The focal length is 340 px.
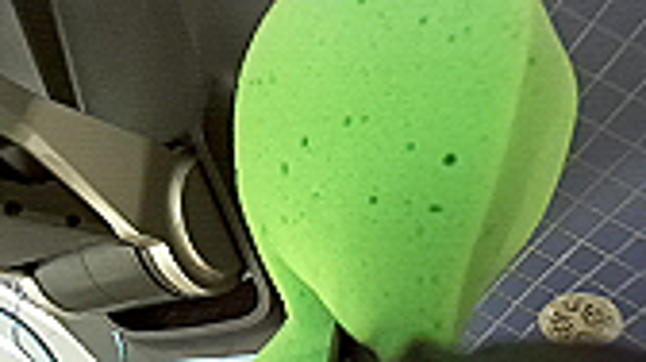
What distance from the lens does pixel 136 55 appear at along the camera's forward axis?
35.4 centimetres

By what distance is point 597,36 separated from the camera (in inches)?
17.82

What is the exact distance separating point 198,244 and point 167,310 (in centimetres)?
16.7

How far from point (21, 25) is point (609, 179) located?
800 mm

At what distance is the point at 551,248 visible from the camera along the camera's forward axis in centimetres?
56.9

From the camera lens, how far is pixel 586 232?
549mm

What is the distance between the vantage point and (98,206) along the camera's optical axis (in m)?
0.217

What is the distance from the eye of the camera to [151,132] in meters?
0.365

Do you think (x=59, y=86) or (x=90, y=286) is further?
(x=59, y=86)

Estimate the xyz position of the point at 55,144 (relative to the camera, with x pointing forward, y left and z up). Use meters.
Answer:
(0.199, 0.154, 0.024)

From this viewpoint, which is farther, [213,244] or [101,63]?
[101,63]

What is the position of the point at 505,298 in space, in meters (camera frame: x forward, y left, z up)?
(0.620, -0.356, -0.212)

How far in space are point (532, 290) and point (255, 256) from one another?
0.558 meters

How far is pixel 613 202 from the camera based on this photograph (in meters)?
0.523

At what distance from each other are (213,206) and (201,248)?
3.9 cm

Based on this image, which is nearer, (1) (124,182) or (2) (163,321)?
(1) (124,182)

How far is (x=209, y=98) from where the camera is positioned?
0.285m

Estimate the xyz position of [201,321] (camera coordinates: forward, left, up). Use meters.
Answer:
(0.340, 0.114, -0.140)

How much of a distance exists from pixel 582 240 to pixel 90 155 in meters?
0.690

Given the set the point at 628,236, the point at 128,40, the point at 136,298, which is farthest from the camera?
the point at 628,236

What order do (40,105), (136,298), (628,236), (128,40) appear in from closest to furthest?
(40,105) < (136,298) < (128,40) < (628,236)

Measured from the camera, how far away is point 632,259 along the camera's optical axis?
0.549 meters

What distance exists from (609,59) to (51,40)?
0.709 meters
